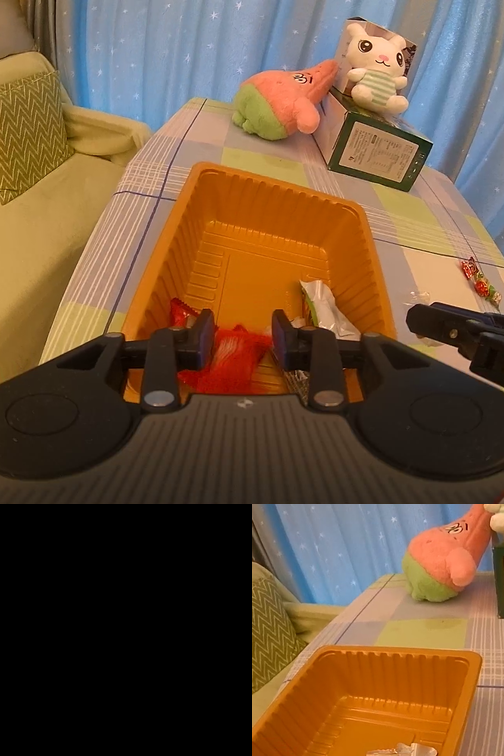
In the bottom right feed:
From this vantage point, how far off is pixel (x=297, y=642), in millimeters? around 1278 millimeters
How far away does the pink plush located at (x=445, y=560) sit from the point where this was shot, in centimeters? around 53.8 centimeters
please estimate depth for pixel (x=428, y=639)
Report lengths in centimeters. around 48.6 centimeters
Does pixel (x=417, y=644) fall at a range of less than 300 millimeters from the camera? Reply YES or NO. NO
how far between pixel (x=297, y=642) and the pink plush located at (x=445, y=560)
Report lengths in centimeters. around 88.9 centimeters
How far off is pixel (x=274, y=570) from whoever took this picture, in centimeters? around 143.9 centimeters
